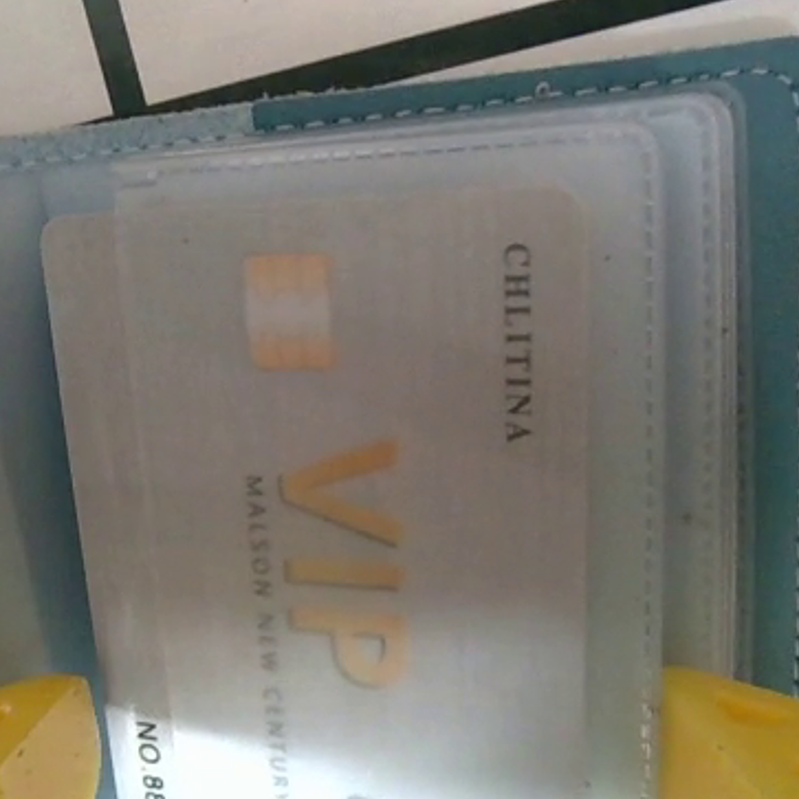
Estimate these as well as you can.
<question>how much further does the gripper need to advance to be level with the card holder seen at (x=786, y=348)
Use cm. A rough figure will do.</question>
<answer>Close to 1 cm.</answer>
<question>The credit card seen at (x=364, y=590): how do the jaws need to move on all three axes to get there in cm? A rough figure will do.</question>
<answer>0 cm to the right, 2 cm up and 0 cm back.</answer>
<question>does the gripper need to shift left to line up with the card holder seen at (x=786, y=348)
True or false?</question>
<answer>false</answer>
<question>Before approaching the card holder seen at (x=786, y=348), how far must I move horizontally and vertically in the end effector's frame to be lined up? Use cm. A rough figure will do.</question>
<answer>Go 4 cm to the right and 4 cm up.</answer>
